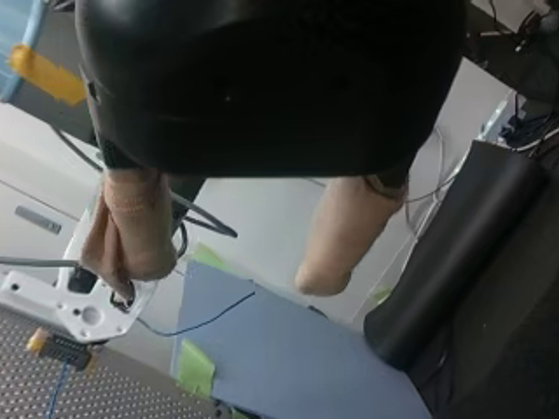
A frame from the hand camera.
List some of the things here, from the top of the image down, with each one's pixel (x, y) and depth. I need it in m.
black cylinder: [495, 185], 1.335 m
green tape piece: [203, 254], 1.444 m
black connector: [42, 344], 0.509 m
blue-gray flat panel: [275, 357], 1.177 m
green tape piece: [196, 370], 1.002 m

